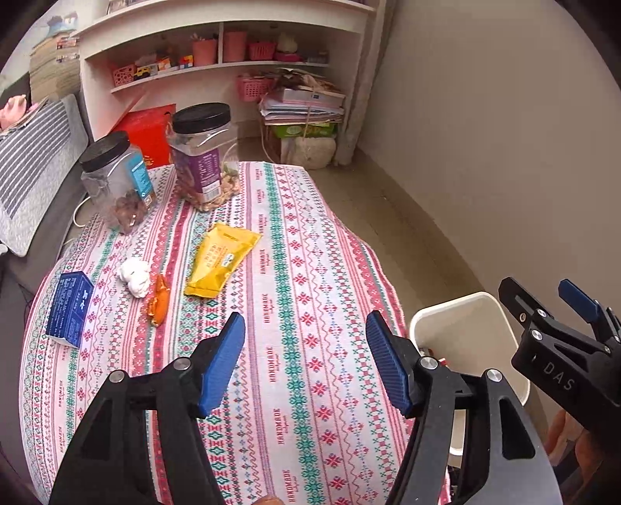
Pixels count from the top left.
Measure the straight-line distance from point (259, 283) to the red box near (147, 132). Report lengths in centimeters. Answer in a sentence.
The estimated distance from the red box near (147, 132) to point (259, 283) is 77.6 cm.
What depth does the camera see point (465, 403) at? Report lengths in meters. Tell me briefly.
Looking through the camera, point (465, 403) is about 0.059 m away.
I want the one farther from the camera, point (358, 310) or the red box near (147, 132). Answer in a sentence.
Of point (358, 310) and the red box near (147, 132), the more remote from the camera is the red box near (147, 132).
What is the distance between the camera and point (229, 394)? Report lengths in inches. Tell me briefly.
The distance from the camera to point (229, 394) is 8.6 in.
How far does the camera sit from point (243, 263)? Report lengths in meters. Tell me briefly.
Point (243, 263) lies at roughly 0.328 m from the camera.
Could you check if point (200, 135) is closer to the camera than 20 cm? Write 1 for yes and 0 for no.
0
